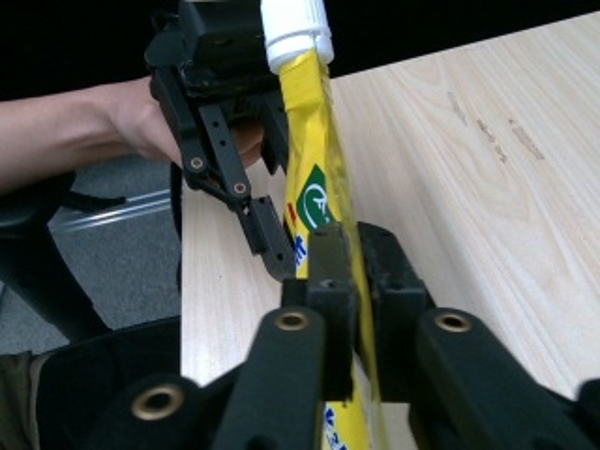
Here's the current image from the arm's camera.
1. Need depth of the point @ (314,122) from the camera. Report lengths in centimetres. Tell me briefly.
Depth: 11.9 cm.
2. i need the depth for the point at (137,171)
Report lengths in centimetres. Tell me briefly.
Looks like 133.7 cm.
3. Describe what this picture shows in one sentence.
A black gripper in the foreground holds a yellow tube with a white cap over a light wood-grain table, while a person's hand holds another black gripper behind it.
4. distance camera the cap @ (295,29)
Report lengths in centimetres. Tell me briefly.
Estimated at 11.6 cm.
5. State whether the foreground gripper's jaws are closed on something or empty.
The jaws are closed on an object.
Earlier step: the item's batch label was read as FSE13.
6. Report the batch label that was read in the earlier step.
The batch label was read as FSE13.
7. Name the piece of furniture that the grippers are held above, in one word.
Table
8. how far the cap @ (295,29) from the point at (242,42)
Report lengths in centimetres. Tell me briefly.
Roughly 8.3 cm.
